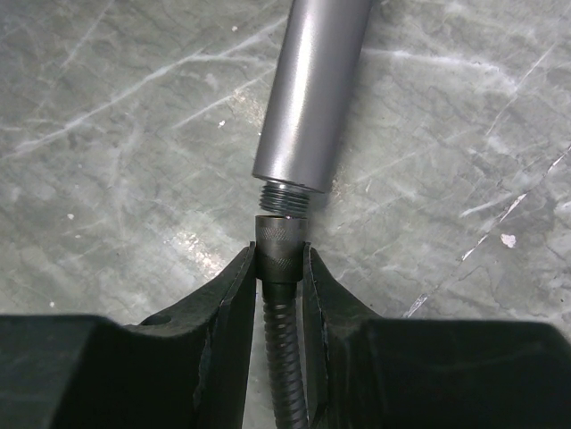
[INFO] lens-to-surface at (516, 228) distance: 15.4 centimeters
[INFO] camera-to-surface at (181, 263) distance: 16.8 centimeters
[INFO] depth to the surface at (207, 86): 17.5 centimeters
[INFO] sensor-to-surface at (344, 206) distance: 16.3 centimeters
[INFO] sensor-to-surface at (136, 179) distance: 17.5 centimeters
